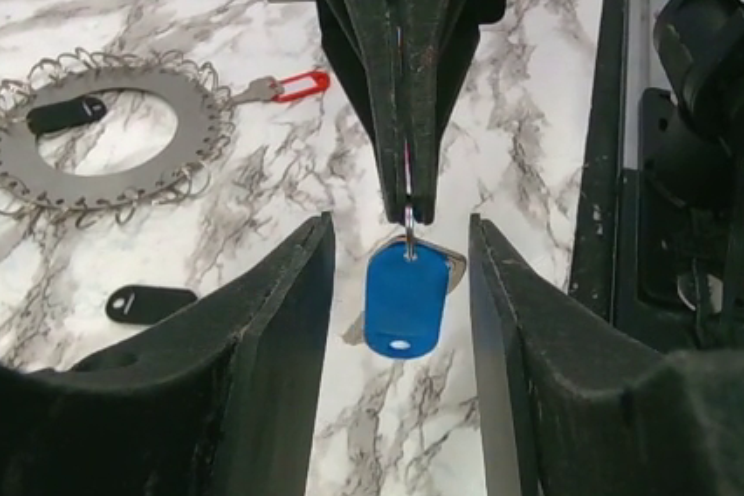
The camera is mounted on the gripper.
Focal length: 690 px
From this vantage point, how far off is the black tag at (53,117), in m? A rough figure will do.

about 0.44 meters

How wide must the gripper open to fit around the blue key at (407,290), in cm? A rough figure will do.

about 2 centimeters

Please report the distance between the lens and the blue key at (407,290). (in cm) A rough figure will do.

about 18 centimeters

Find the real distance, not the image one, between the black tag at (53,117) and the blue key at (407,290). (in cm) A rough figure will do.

about 36 centimeters

